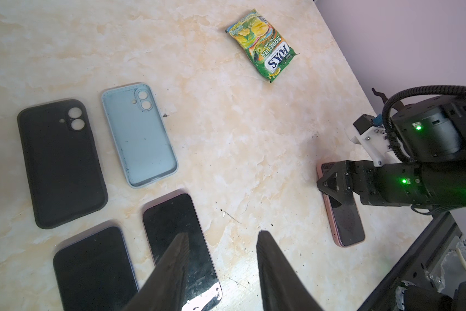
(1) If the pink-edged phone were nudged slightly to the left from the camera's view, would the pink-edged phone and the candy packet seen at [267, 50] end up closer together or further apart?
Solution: Closer together
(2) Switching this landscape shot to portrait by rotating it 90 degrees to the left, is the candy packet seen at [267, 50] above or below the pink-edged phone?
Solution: Below
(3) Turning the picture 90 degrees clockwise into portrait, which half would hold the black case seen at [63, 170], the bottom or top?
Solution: Top
